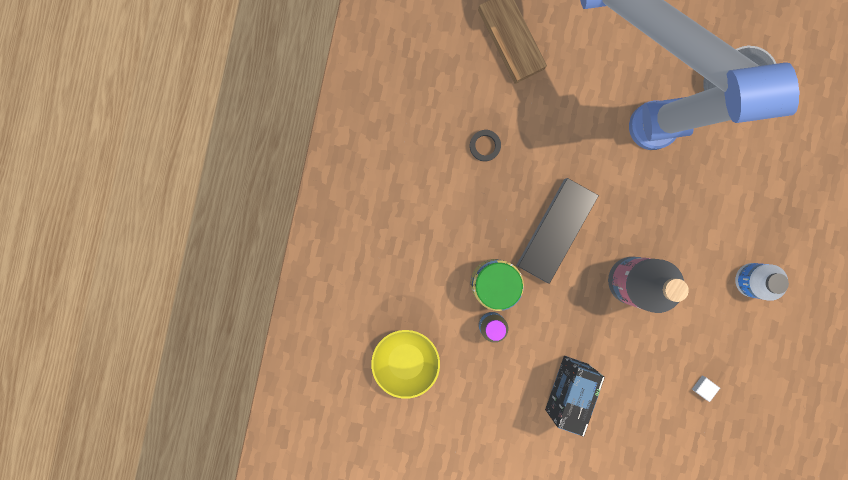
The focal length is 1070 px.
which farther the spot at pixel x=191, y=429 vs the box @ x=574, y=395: the spot at pixel x=191, y=429
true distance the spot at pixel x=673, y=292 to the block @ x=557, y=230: 1 foot
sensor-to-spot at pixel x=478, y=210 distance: 6 feet
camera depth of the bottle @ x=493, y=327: 5 feet
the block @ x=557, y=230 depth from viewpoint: 5 feet
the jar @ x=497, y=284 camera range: 5 feet
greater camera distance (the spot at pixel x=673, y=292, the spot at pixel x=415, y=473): the spot at pixel x=415, y=473
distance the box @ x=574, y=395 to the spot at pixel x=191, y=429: 3 feet
